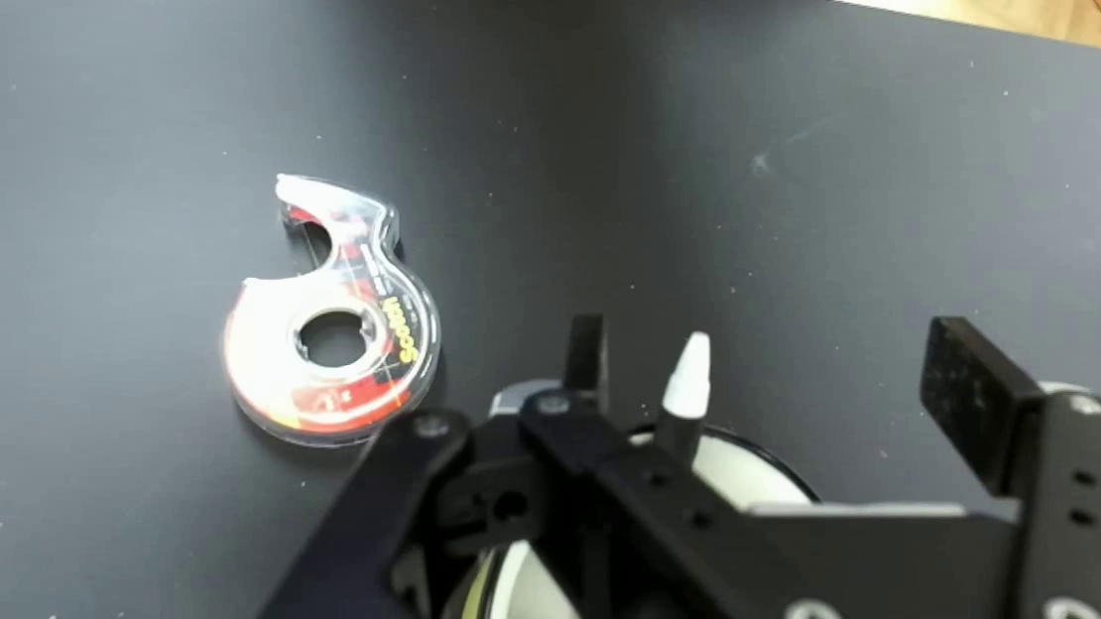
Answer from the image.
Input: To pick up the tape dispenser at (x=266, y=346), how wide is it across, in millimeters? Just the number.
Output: 65
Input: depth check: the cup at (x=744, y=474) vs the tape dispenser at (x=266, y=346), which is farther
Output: tape dispenser
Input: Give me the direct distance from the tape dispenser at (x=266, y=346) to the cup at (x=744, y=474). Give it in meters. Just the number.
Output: 0.151
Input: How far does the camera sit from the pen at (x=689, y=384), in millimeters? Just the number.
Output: 167
